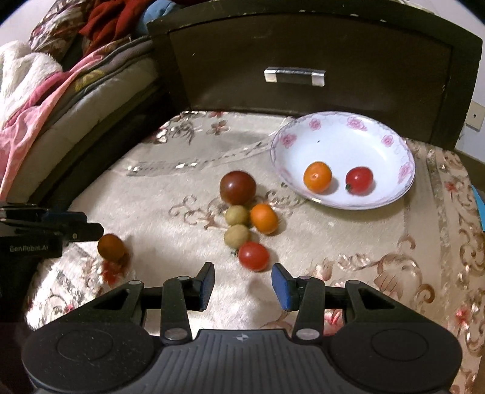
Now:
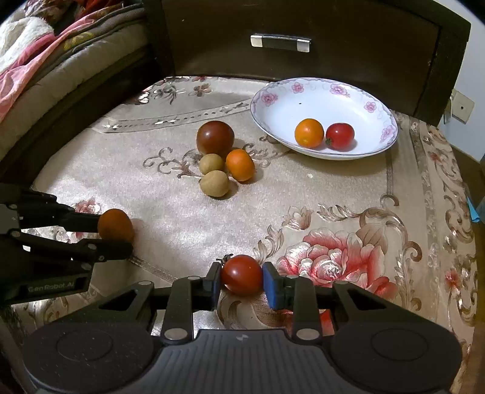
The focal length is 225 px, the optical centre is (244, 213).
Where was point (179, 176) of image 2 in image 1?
[205, 228]
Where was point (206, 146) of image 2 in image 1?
[230, 197]
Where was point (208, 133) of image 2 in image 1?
[231, 184]
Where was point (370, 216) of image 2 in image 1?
[387, 262]
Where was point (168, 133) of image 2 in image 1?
[190, 178]
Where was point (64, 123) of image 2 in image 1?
[83, 166]
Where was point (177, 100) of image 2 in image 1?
[196, 139]
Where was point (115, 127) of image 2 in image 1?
[136, 170]
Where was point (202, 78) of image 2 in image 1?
[218, 114]
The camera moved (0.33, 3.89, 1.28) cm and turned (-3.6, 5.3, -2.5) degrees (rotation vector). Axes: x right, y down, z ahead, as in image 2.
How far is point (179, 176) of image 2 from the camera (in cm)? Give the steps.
Same point in image 1: (205, 228)
Lens distortion: small
Corrected for the turn = (205, 228) rotated by (3.6, -5.3, 2.5) degrees = (183, 212)
Shift in y = 212 − 176 = 36 px
Pixels from centre = 212 − 213 = -1 px
Depth = (focal length × move down − pixels from centre × move ahead) ÷ shift = (225 × 3.89 − (-1) × 1.28) ÷ 36 = (875.25 − (-1.28)) ÷ 36 = 876.53 ÷ 36 = 24.3 cm
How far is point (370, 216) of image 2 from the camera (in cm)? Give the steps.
Same point in image 1: (387, 262)
Lens distortion: too large to triangulate
Depth by eye ≈ 18.6 cm
